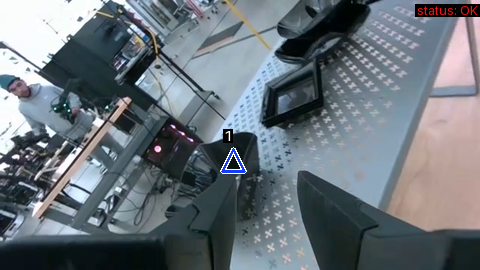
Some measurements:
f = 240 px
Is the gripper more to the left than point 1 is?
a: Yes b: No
b

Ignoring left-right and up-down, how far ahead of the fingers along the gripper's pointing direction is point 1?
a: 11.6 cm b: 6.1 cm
a

